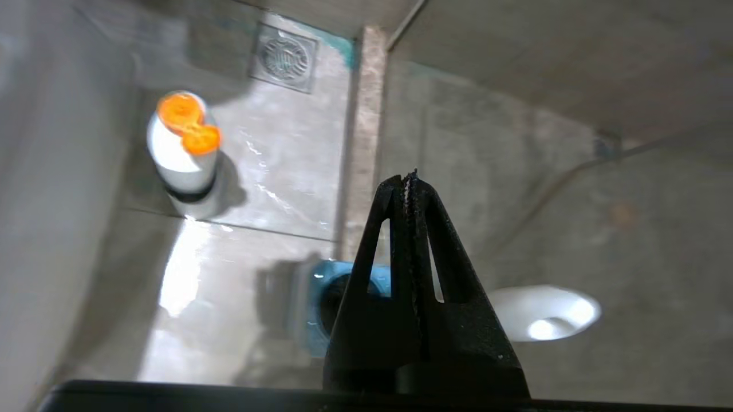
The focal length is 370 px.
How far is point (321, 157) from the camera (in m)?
0.61
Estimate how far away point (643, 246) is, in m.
0.77
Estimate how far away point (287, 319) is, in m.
0.55
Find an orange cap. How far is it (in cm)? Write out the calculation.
Position in the image: (179, 107)
Opposite edges: (161, 121), (198, 102)
Apparent size = √((198 − 161)² + (121 − 102)²) = 42 px
Actual size ≈ 3.2 cm
Distance from the camera = focal length × actual size / apparent size = 370 × 3.2 / 42 = 28.2 cm
